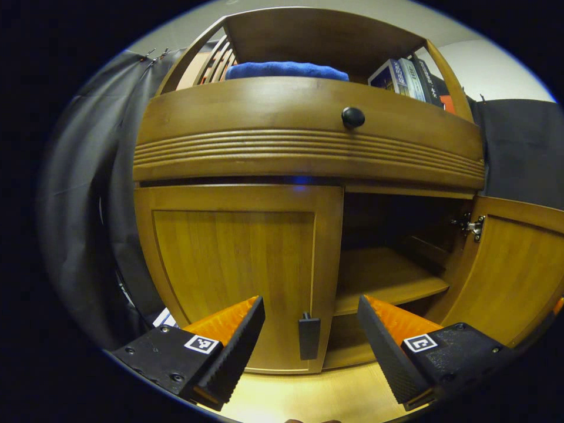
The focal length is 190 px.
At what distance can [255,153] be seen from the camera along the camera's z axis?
184 millimetres

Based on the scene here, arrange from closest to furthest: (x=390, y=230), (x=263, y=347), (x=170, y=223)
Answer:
(x=170, y=223)
(x=263, y=347)
(x=390, y=230)

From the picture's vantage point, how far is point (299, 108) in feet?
0.57

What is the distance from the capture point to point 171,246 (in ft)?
0.70

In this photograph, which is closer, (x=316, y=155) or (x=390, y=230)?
(x=316, y=155)

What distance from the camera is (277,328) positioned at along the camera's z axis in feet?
0.80

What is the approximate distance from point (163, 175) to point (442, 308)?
0.55 m

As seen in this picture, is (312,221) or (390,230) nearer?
(312,221)

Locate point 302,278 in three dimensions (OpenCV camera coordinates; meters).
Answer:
(0.024, 0.095, 0.221)

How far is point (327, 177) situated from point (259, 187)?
0.07 metres

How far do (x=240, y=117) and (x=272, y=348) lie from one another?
1.324ft

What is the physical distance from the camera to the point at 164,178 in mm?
192

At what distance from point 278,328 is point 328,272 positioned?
140mm

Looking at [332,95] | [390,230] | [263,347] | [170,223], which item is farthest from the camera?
[390,230]

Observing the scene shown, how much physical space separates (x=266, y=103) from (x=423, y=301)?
533mm

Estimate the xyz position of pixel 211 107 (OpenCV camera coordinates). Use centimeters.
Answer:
(-8.7, -13.5, 17.7)

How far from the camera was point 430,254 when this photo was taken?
0.999 ft

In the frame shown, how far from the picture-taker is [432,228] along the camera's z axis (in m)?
0.31

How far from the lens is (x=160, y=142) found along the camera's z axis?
183 millimetres

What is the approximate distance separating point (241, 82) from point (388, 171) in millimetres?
211

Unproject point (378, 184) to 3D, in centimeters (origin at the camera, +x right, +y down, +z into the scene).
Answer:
(10.8, -3.6, 19.1)

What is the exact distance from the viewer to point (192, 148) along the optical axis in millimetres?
184

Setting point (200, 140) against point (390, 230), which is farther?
point (390, 230)
